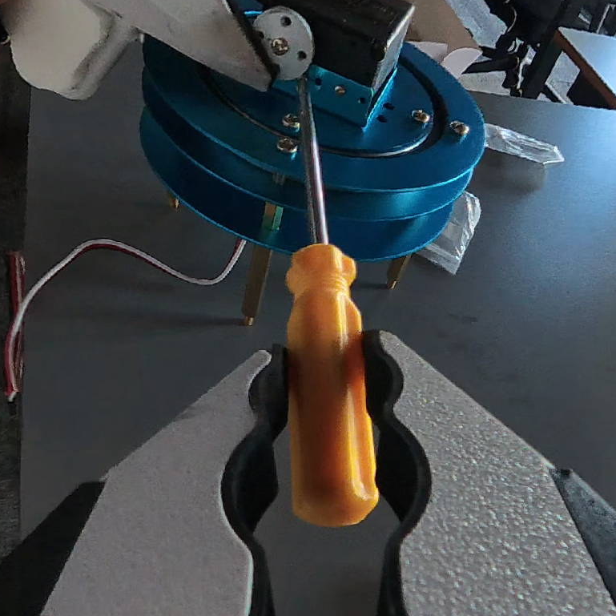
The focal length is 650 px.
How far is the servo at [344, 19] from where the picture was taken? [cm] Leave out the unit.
20.8
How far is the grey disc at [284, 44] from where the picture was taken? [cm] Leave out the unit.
20.9
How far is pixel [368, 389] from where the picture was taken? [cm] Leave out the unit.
13.6
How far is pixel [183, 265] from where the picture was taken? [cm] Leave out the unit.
26.6
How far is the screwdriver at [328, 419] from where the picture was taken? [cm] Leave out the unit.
12.9
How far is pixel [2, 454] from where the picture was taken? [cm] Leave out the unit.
141.9
